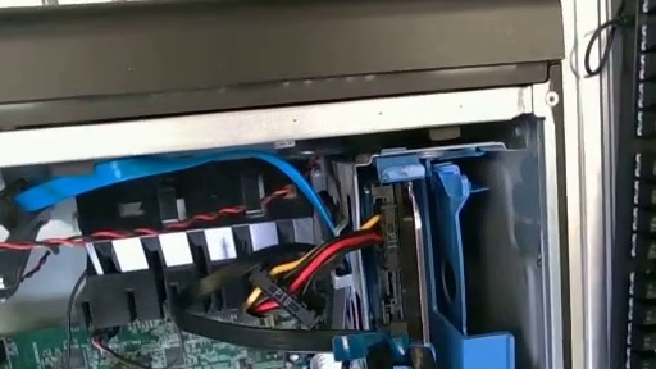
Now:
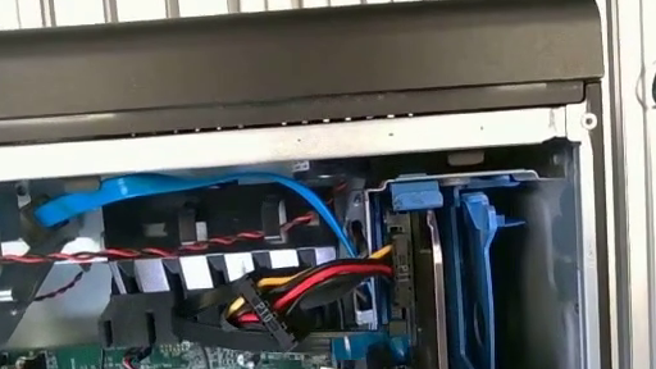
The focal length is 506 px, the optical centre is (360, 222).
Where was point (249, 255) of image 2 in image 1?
[229, 230]
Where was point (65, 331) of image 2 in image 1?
[23, 315]
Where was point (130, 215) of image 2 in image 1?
[103, 196]
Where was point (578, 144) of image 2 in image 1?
[542, 119]
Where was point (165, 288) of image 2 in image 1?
[144, 267]
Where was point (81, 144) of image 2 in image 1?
[73, 128]
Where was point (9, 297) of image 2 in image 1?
[0, 285]
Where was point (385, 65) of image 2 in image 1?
[372, 49]
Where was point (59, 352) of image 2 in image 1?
[19, 338]
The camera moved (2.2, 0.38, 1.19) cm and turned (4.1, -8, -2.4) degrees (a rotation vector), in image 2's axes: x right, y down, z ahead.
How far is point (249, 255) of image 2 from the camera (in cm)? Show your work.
Same point in image 1: (229, 230)
Lens distortion: small
Corrected for the turn = (229, 230) rotated by (-4.1, 8, 2.4) degrees = (301, 262)
Parallax in x = 301 - 249 = 52 px
Pixels from centre = 301 - 360 = -59 px
Depth = (focal length * move right - pixels from centre * move ahead) / parallax = (506 * 2.2 - (-59) * 1.19) / 52 = (1113.2 - (-70.21)) / 52 = 1183.41 / 52 = 22.8 cm
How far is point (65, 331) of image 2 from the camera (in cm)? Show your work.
Same point in image 1: (23, 315)
Lens distortion: small
Corrected for the turn = (23, 315) rotated by (-4.1, 8, 2.4) degrees = (109, 332)
Parallax in x = 109 - 65 = 44 px
Pixels from centre = 109 - 360 = -251 px
Depth = (focal length * move right - pixels from centre * move ahead) / parallax = (506 * 2.2 - (-251) * 1.19) / 44 = (1113.2 - (-298.69)) / 44 = 1411.89 / 44 = 32.1 cm
